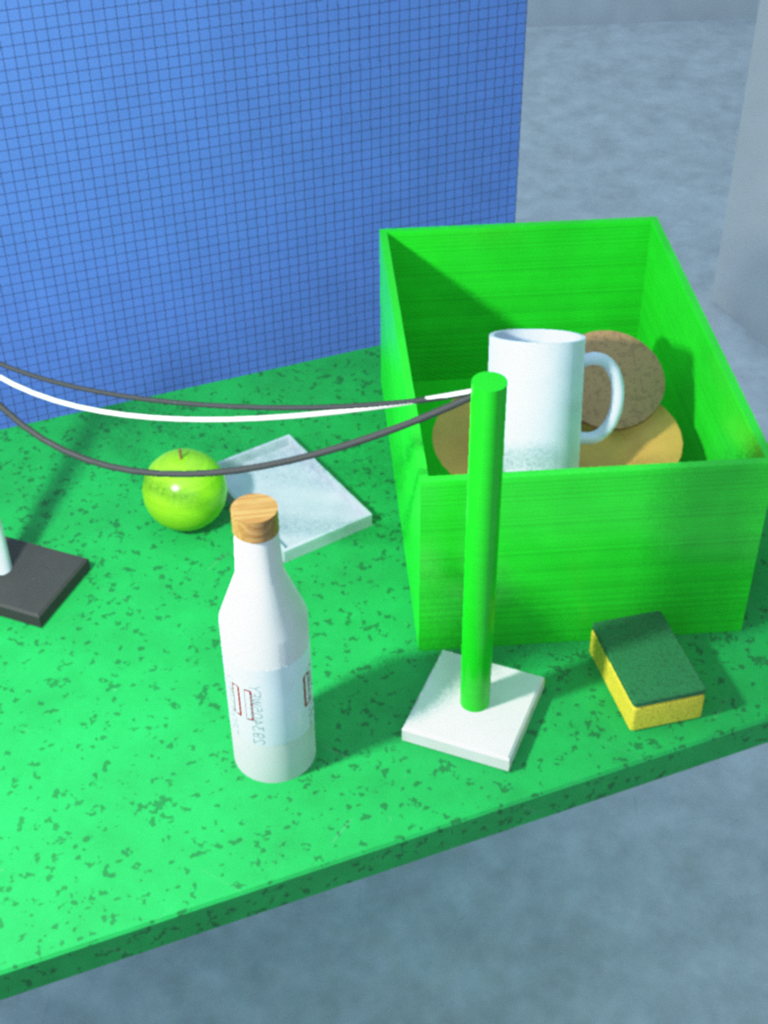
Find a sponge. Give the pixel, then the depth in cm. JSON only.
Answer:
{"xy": [646, 670], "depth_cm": 105.5}

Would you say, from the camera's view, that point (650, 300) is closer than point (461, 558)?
No

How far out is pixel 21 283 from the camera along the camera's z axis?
4.898ft

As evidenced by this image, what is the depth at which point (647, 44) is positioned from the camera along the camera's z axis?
12.097ft

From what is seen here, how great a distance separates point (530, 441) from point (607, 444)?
0.396 feet

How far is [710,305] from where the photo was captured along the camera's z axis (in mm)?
2676

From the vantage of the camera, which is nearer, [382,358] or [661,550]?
[661,550]

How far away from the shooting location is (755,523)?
41.74 inches

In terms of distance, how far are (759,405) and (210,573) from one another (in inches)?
58.31

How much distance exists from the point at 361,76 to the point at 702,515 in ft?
2.28

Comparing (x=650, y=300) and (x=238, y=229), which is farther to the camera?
(x=238, y=229)

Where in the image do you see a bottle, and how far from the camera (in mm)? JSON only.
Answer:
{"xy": [266, 651], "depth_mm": 931}

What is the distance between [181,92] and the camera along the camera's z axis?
1.43 m

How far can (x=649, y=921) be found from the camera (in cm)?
162.7

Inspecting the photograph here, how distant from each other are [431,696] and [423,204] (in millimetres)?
748

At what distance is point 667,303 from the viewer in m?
1.27

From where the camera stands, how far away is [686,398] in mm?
1229

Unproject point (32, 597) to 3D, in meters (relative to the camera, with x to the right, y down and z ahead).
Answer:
(-0.286, 0.070, 1.147)

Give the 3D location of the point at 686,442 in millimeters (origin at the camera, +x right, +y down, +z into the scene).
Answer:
(265, -61, 1237)
